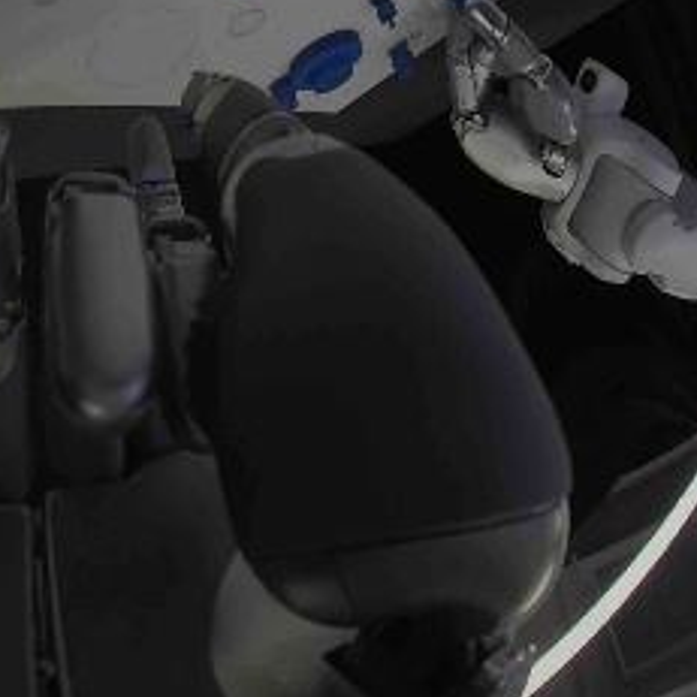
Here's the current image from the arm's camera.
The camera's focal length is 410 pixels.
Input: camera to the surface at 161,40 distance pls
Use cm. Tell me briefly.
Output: That's 17.5 cm.
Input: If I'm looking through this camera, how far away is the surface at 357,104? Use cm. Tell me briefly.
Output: I'd say 48.6 cm.
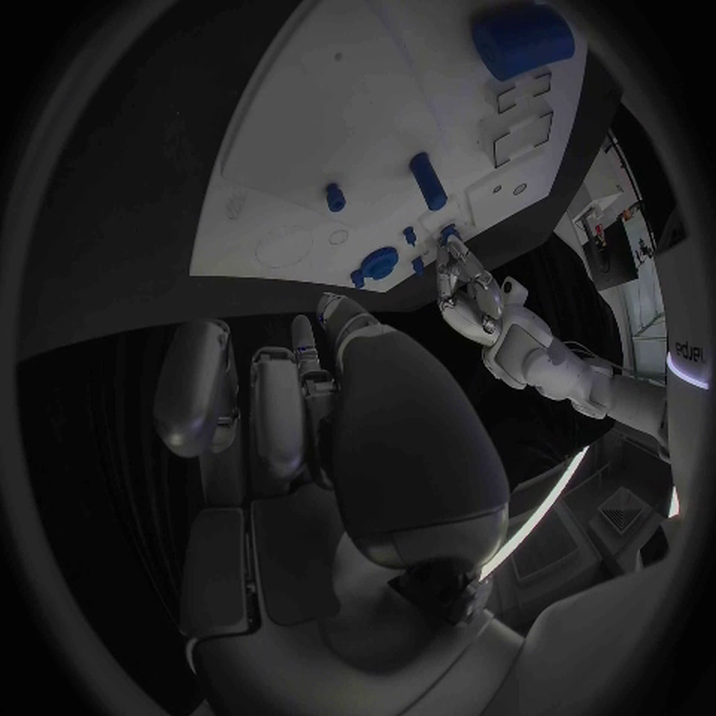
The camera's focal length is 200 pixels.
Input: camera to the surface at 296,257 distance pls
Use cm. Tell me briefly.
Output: That's 22.9 cm.
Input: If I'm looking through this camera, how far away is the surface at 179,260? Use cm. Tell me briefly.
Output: I'd say 14.9 cm.
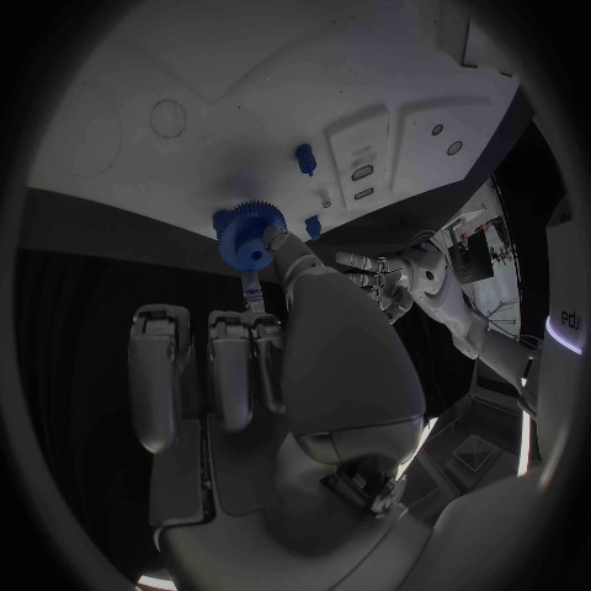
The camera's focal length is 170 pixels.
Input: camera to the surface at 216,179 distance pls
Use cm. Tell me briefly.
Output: That's 12.2 cm.
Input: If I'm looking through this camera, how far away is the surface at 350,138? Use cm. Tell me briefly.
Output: I'd say 10.8 cm.
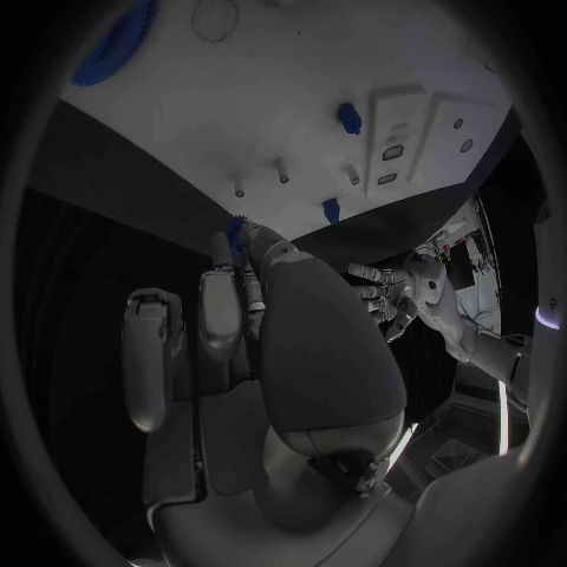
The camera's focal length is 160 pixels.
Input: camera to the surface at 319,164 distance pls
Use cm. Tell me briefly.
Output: That's 14.2 cm.
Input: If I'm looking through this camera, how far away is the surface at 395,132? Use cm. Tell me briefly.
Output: I'd say 9.8 cm.
